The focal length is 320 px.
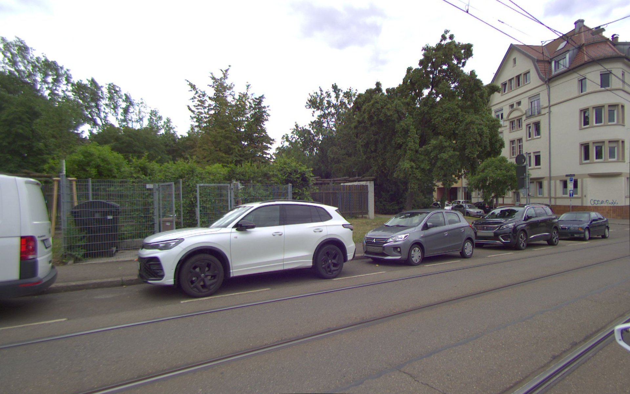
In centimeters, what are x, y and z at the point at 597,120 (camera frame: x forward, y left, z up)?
(3116, -2704, 726)

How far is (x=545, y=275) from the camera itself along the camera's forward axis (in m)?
6.57

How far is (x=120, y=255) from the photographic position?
801 cm

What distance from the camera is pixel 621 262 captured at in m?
8.09

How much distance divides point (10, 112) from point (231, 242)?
51.5 meters

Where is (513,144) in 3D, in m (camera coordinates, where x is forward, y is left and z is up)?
(41.03, -24.86, 6.64)

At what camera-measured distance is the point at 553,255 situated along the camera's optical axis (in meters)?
9.06

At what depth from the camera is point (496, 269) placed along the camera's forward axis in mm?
7121

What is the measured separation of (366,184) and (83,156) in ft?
49.4

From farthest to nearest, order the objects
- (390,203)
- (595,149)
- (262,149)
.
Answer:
(595,149) → (390,203) → (262,149)

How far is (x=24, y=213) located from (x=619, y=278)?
33.7 feet

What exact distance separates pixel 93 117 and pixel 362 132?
82132 millimetres

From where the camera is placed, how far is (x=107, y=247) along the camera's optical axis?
814 centimetres

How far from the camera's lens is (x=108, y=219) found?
8.36 m

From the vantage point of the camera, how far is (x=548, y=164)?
35423 mm

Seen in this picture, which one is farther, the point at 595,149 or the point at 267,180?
the point at 595,149

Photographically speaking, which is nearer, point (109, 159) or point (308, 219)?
point (308, 219)

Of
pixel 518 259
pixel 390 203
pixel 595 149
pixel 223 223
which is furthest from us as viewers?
pixel 595 149

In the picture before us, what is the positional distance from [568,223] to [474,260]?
1118cm

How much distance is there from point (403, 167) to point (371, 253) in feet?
21.9

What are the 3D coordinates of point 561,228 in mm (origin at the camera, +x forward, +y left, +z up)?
(15706, -11884, -1329)

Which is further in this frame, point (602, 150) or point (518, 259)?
point (602, 150)

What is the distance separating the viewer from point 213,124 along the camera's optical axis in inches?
969
